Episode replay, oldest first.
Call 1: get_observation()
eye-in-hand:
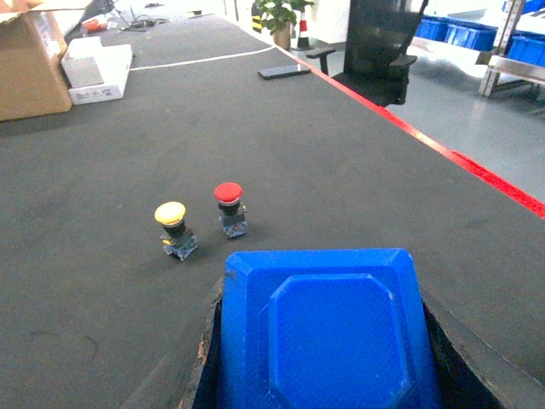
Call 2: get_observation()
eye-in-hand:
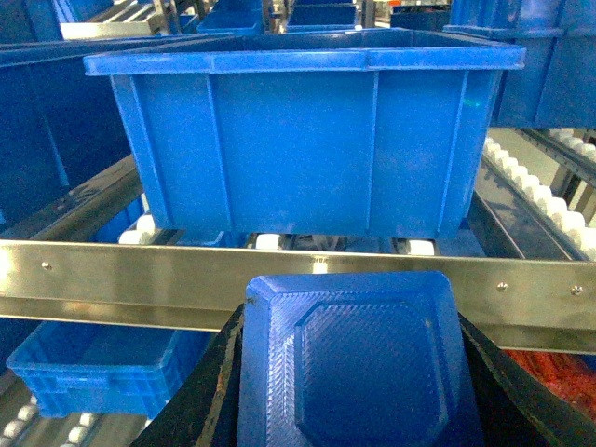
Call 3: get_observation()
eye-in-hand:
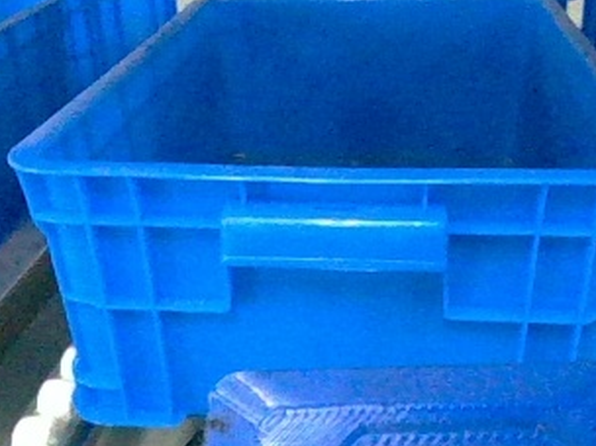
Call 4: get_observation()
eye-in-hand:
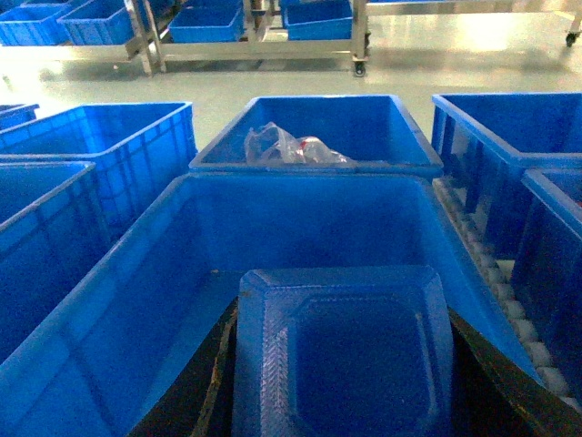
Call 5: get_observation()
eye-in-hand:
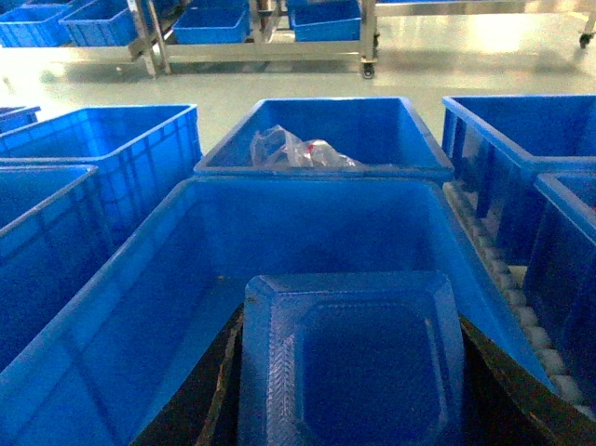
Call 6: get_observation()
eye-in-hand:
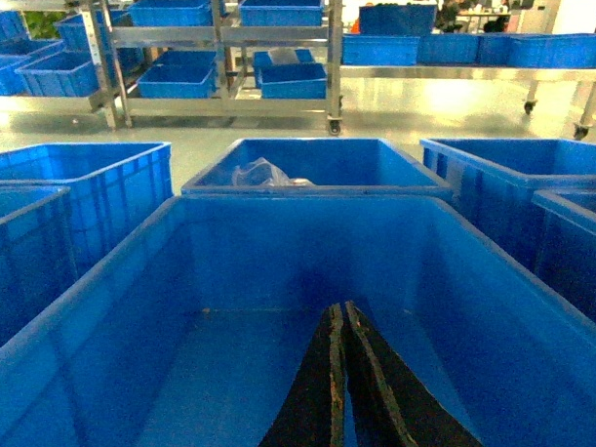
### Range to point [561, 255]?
43.8 cm

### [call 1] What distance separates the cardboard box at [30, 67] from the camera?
89.1 cm

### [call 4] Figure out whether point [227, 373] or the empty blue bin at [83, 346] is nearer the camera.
Point [227, 373]

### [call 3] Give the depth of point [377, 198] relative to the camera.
36.2 cm

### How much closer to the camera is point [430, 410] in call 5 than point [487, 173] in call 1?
56.5 cm

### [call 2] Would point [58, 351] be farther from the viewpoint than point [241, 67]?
Yep

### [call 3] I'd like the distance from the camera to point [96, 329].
43.1 cm

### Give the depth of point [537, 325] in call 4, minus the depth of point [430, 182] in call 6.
-9.7 cm

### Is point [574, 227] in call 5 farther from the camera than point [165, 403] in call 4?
Yep

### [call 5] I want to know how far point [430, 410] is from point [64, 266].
52.9 cm

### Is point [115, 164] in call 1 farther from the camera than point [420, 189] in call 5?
Yep

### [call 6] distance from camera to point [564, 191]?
48.1 cm

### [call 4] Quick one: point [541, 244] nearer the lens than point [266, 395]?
Nope

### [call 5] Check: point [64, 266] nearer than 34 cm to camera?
Nope

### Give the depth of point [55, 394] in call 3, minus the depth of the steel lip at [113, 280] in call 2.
12.6 cm

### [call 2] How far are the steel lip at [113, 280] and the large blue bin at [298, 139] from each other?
22.3 cm

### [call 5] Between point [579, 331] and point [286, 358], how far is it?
44.0 cm

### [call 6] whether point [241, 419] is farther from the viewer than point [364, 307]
Nope

